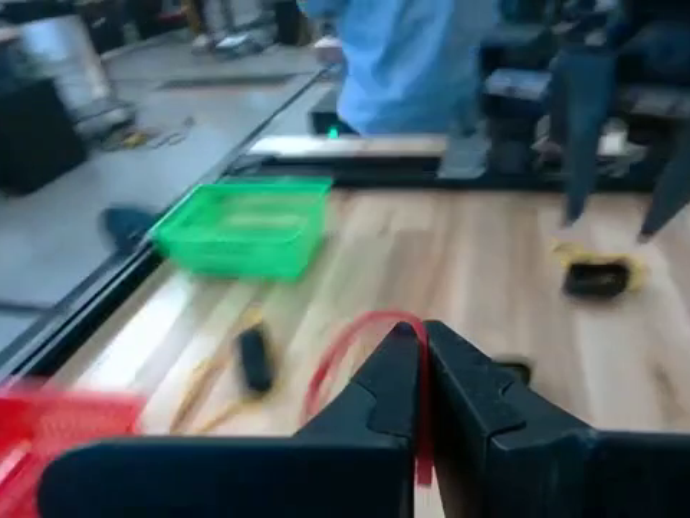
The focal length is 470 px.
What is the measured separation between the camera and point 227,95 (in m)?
4.452

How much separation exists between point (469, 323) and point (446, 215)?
17.7 centimetres

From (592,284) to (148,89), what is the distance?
17.270 ft

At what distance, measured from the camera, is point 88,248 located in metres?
2.428

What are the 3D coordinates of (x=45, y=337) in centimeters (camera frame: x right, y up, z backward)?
(-24.7, -6.5, -40.1)

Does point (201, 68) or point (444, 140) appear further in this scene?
point (201, 68)

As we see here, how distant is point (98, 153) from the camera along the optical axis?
3592mm

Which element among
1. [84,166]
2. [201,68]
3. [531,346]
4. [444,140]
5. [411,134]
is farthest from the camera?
[201,68]

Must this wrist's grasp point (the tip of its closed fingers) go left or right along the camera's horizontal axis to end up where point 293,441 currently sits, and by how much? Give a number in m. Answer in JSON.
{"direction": "left", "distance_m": 0.022}

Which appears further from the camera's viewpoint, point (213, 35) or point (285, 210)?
point (213, 35)

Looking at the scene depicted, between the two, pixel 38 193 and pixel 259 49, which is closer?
pixel 38 193

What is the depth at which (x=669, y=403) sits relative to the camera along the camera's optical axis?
286 mm

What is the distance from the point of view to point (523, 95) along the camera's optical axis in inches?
9.78

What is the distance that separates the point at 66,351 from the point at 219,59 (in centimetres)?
568.4

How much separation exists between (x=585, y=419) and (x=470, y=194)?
12.49 inches

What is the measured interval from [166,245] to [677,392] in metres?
0.436

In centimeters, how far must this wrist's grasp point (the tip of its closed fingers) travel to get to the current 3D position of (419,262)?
34.9

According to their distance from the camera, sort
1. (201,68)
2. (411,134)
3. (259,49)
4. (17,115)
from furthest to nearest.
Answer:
(259,49) > (201,68) > (17,115) > (411,134)

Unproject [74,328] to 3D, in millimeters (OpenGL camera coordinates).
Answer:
(-230, -60, -413)

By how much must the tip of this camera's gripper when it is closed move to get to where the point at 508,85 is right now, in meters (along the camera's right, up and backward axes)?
(0.071, 0.115, -0.142)

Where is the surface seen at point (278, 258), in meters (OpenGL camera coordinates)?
(-0.061, 0.001, -0.438)

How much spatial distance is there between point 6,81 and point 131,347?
3.600 meters

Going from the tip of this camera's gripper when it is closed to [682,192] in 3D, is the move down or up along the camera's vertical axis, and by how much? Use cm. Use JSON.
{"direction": "up", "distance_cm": 4.7}

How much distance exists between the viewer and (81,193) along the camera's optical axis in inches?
118.72

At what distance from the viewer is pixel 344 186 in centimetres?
60.6

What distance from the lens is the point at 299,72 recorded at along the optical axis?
485.1 cm

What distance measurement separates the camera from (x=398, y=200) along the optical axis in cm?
56.1
